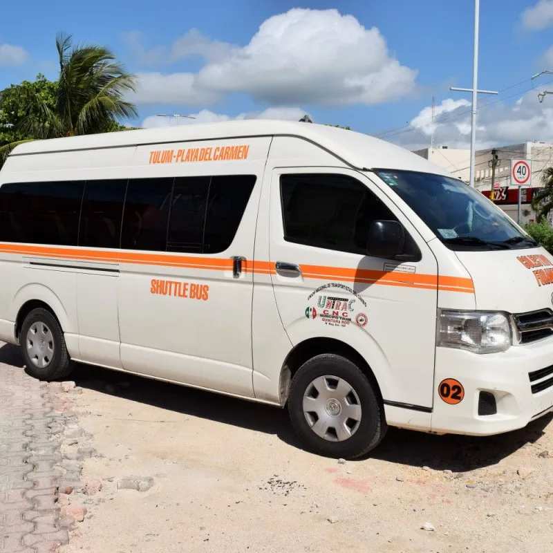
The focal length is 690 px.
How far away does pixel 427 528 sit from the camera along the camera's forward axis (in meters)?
4.13

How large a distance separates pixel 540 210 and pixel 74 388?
28577 millimetres

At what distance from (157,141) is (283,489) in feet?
11.3

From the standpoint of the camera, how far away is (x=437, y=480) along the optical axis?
4.89 m

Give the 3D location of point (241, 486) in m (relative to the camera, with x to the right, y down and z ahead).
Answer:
(-0.24, 1.46, 4.78)

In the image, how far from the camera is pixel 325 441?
5.26 metres

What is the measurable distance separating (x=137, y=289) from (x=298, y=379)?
1.91m

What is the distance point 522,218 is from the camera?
4947cm

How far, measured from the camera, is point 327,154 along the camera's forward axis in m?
5.28

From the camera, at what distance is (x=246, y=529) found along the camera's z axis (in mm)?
4133

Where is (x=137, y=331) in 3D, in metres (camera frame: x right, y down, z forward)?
(-1.30, 0.51, 6.43)

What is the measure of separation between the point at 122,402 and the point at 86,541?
3.07m

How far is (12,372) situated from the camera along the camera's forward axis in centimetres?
816

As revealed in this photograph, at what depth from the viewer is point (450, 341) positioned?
461cm

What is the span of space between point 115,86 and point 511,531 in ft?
68.3

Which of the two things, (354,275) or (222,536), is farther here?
(354,275)

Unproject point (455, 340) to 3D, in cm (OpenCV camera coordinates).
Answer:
(120, 43, 460)

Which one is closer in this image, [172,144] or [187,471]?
[187,471]

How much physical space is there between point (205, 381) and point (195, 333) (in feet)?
1.39

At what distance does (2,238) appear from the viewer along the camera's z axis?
26.0 feet

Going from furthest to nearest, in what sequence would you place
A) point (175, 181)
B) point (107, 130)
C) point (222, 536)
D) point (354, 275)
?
1. point (107, 130)
2. point (175, 181)
3. point (354, 275)
4. point (222, 536)

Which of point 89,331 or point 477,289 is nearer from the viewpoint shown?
point 477,289

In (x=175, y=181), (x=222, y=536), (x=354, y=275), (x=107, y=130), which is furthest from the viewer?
(x=107, y=130)
